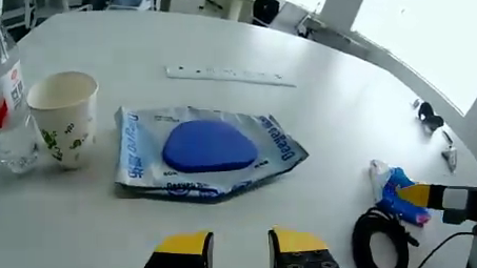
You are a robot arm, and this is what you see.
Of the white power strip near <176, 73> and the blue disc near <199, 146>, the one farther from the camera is the white power strip.
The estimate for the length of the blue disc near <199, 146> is 0.11 m.
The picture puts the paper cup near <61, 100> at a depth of 0.18 m.
